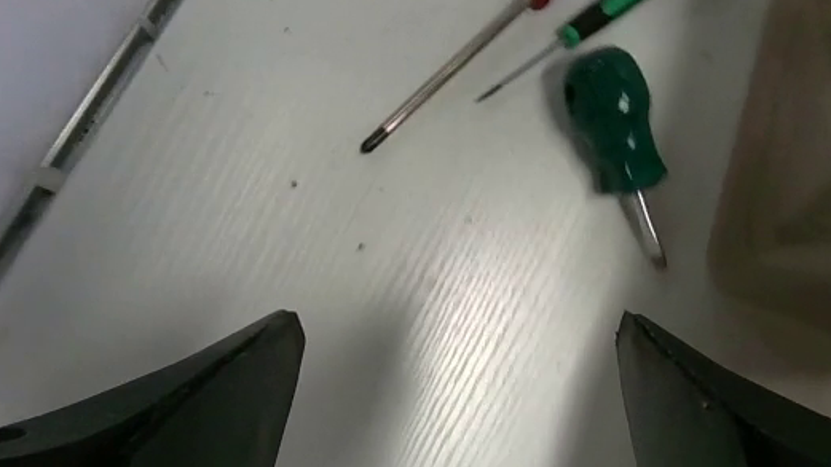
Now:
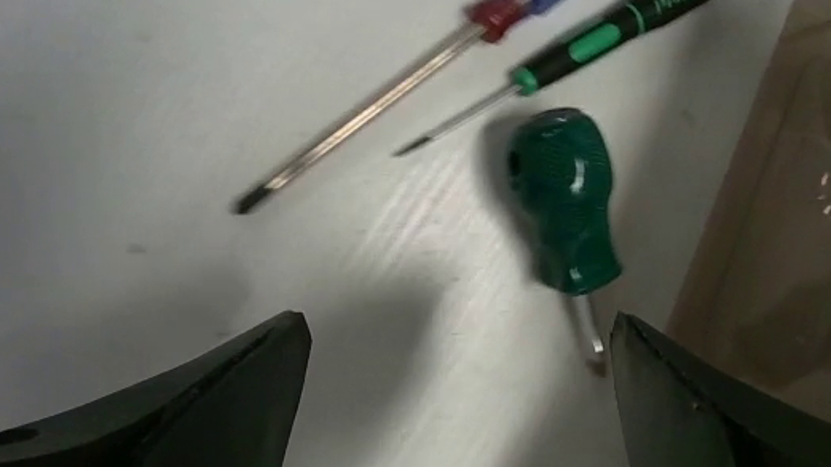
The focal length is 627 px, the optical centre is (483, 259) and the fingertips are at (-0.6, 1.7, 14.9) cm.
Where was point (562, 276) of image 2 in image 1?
[619, 179]
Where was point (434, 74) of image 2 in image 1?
[498, 37]
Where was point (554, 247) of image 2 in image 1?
[610, 159]
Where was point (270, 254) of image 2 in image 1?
[391, 181]
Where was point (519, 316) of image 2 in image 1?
[587, 224]
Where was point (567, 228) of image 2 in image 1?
[618, 138]
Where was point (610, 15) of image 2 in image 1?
out of view
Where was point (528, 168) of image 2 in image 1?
[582, 95]
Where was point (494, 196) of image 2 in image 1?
[556, 128]
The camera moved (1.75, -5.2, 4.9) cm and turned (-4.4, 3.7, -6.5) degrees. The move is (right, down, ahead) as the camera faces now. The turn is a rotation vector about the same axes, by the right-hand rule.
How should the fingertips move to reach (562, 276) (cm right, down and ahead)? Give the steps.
In image 1: (619, 179)
Lens distortion: small
Without the rotation = (619, 179) rotated by (4.4, -3.7, 6.5) degrees = (589, 145)
Parallax in y = 145 - 276 = -131 px
Pixels from centre = 145 - 259 = -114 px
Depth = (focal length * move down - pixels from centre * move ahead) / parallax = (627 * (-5.2) - (-114) * 4.9) / (-131) = (-3260.4 - (-558.6)) / (-131) = -2701.8 / (-131) = 20.6 cm
Right of the camera = (x - centre x) * depth / focal length = (562 - 483) * 20.6 / 627 = 2.6 cm
Down from the camera = (y - centre y) * depth / focal length = (276 - 259) * 20.6 / 627 = 0.6 cm
Offset = (right, down, depth) - fingertips = (2.6, 0.6, 20.6) - (-0.6, 1.7, 14.9) = (3.2, -1.1, 5.7) cm
Between the fingers? no
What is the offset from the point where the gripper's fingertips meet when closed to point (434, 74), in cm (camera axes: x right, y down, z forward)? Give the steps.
In image 1: (498, 37)
Lens distortion: small
Without the rotation = (498, 37) rotated by (4.4, -3.7, 6.5) degrees = (486, -18)
Parallax in y = -18 - 74 = -92 px
Pixels from centre = -18 - 259 = -277 px
Depth = (focal length * move down - pixels from centre * move ahead) / parallax = (627 * (-5.2) - (-277) * 4.9) / (-92) = (-3260.4 - (-1357.3)) / (-92) = -1903.1 / (-92) = 20.7 cm
Right of the camera = (x - centre x) * depth / focal length = (434 - 483) * 20.7 / 627 = -1.6 cm
Down from the camera = (y - centre y) * depth / focal length = (74 - 259) * 20.7 / 627 = -6.1 cm
Offset = (right, down, depth) - fingertips = (-1.6, -6.1, 20.7) - (-0.6, 1.7, 14.9) = (-1.0, -7.8, 5.8) cm
Between the fingers? no
